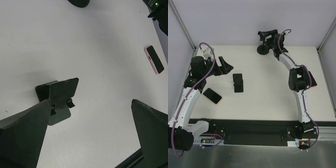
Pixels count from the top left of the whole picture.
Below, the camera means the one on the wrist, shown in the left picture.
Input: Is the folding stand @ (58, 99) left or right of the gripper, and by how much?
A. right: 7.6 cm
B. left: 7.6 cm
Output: B. left: 7.6 cm
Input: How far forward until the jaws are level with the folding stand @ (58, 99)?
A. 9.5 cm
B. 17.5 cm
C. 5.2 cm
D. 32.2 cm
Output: A. 9.5 cm
